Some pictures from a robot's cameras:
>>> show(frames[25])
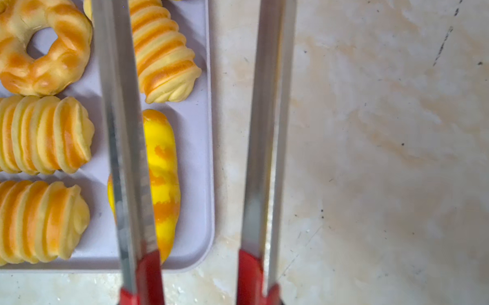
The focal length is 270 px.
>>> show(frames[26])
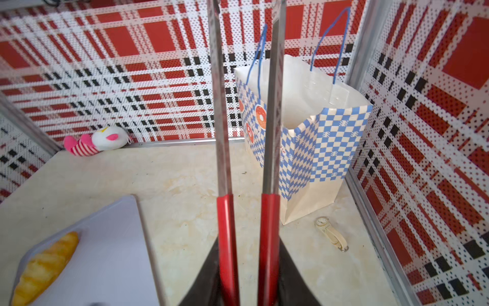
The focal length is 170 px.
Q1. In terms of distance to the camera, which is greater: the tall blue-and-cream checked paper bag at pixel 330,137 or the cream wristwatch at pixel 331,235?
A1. The cream wristwatch.

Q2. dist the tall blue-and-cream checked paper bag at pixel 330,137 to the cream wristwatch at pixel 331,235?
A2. Approximately 0.224 metres.

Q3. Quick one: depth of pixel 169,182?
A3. Approximately 0.554 metres.

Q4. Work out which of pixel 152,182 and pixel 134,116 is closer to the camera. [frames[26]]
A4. Pixel 152,182.

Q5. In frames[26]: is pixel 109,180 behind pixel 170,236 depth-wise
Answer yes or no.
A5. Yes.

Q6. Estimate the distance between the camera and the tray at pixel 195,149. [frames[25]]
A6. Approximately 0.256 metres.

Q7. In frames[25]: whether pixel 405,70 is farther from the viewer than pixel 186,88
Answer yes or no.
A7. Yes.

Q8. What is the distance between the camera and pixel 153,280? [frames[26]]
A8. Approximately 0.371 metres.

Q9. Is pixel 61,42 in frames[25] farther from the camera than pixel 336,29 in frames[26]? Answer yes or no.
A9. No.

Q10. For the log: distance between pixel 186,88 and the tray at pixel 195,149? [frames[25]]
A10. Approximately 0.054 metres.

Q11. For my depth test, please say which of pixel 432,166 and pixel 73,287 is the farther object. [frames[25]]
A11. Pixel 432,166.

